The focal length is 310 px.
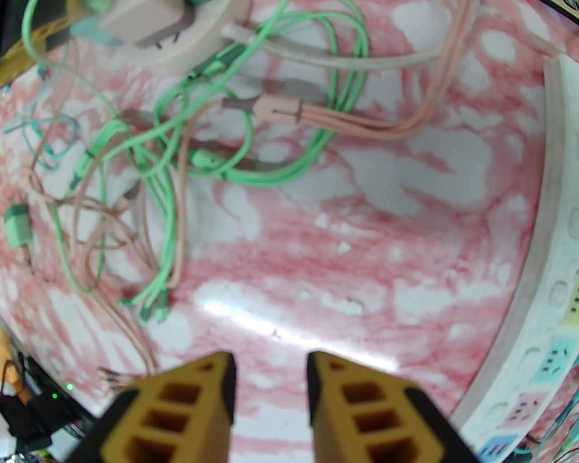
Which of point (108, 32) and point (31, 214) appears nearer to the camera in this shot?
point (108, 32)

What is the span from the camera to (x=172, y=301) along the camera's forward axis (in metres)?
0.204

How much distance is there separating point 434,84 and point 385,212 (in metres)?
0.081

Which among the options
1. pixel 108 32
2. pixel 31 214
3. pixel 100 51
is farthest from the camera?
pixel 31 214

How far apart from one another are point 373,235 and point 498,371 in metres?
0.119

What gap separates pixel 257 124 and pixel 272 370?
159mm

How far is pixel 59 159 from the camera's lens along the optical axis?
23.4 cm

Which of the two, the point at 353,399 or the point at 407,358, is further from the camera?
the point at 407,358

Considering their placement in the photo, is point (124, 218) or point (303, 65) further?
point (124, 218)

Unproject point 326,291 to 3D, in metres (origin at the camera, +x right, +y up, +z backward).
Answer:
(0.032, -0.042, -0.171)

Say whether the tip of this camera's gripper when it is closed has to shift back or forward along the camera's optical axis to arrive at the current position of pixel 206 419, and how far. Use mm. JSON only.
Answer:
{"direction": "back", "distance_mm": 37}

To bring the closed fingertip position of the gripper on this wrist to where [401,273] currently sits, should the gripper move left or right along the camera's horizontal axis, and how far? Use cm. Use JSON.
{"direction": "right", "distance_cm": 7.1}

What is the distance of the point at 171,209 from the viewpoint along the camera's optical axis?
0.179 meters

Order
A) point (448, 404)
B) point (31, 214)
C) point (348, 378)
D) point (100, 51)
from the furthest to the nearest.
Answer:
point (31, 214)
point (100, 51)
point (448, 404)
point (348, 378)

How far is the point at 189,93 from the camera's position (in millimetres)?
182

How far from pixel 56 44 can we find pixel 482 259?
0.973ft

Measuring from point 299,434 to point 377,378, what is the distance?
17.3 centimetres

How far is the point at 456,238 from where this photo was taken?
0.476 ft

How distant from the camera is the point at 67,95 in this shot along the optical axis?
226 millimetres

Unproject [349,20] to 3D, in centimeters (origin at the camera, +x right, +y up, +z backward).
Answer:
(4.7, 12.0, -14.6)

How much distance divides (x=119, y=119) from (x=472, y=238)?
0.830 feet

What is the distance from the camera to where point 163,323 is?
209 mm

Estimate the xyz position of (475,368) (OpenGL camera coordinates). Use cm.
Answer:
(13.7, -9.9, -14.4)

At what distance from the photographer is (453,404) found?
15.0 cm

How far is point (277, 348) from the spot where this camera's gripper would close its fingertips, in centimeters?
10.0

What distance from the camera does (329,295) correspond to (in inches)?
6.70

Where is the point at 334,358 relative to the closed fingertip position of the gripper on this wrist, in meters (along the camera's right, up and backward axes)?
(0.016, 0.008, 0.009)
